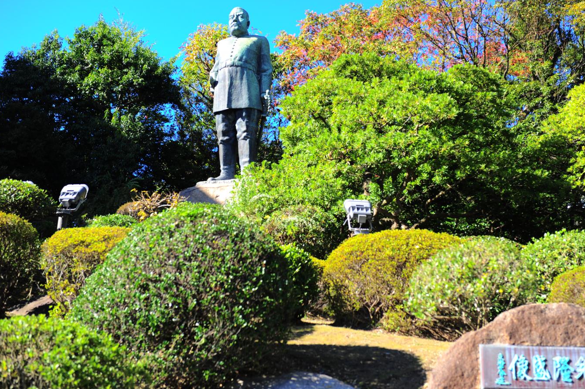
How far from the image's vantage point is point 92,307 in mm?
3758

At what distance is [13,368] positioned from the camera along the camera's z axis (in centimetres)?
290

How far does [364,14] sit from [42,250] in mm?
14623

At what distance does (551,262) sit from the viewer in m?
5.40

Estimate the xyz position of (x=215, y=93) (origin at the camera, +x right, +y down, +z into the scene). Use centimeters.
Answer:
(-179, -235, 1229)

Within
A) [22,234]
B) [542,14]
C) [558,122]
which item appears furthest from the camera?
[542,14]

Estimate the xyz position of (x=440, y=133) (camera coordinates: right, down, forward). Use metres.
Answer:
(2.61, -1.08, 9.15)

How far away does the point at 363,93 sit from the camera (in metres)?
9.89

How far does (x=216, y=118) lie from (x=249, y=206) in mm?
3559

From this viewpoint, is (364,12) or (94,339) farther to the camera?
(364,12)

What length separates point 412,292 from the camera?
510 cm

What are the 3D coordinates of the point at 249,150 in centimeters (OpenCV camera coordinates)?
(-96, -99, 1185)

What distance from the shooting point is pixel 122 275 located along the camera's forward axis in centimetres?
373

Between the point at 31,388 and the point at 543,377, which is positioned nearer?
the point at 31,388

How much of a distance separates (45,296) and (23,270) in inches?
41.7

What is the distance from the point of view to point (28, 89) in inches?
713

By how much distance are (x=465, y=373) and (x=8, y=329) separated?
281cm

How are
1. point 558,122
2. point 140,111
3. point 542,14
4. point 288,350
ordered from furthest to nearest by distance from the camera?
point 140,111
point 542,14
point 558,122
point 288,350

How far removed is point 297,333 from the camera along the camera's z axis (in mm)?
5556

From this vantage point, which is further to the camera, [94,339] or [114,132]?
[114,132]

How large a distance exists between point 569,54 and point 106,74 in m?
15.9

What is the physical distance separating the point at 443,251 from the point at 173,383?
281 cm

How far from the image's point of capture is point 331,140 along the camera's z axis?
30.1ft
